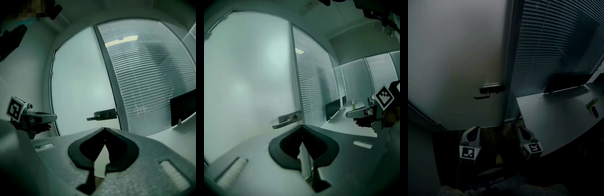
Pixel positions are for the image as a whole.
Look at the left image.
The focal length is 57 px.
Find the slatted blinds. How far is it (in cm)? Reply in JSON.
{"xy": [155, 76], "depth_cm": 37.4}
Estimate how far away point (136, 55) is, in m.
0.414
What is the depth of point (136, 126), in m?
0.396
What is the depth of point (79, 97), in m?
0.530
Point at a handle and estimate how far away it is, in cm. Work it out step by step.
Location: (104, 114)
Edges: (86, 119), (117, 113)
Size in the image = √((117 - 86)² + (119 - 113)²) = 32 px
Real size ≈ 22.5 cm
Distance from the camera = focal length × real size / size in the image = 57 × 22.5 / 32 = 40.1 cm
